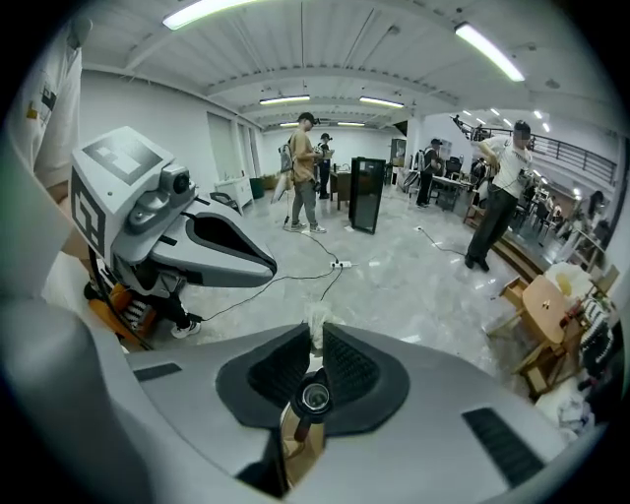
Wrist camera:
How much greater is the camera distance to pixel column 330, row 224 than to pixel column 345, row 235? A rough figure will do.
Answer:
About 0.3 m.
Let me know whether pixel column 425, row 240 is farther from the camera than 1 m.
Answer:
Yes.
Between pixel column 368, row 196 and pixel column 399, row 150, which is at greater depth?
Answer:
Pixel column 399, row 150 is the farther one.
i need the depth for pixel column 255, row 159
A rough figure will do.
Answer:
Around 4.9 m.
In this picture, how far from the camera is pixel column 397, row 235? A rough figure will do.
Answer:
It's 2.1 m away.
